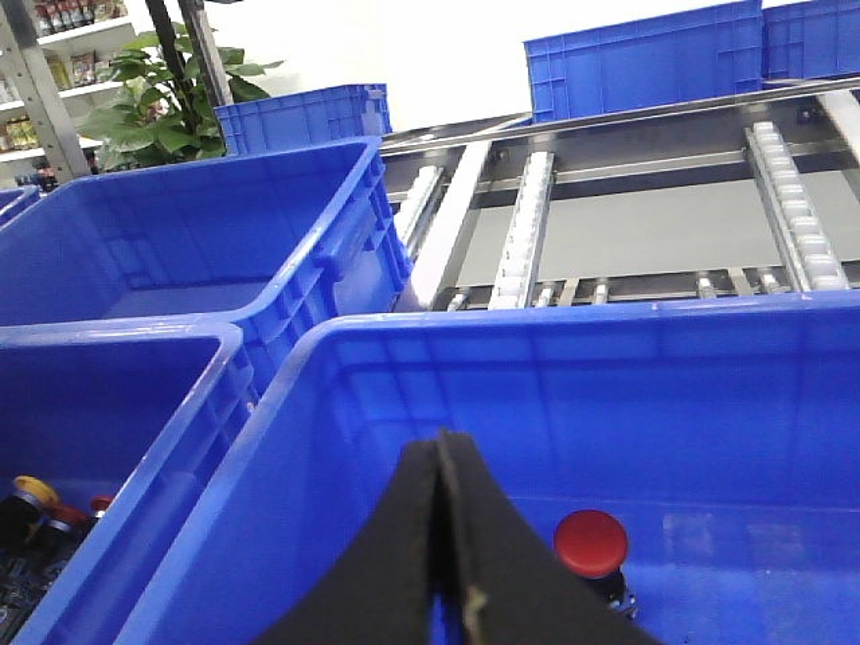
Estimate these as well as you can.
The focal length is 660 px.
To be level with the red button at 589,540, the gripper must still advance 19 centimetres.
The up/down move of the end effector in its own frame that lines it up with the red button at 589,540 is 17 centimetres down.
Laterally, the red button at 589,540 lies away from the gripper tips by 8 centimetres to the right.
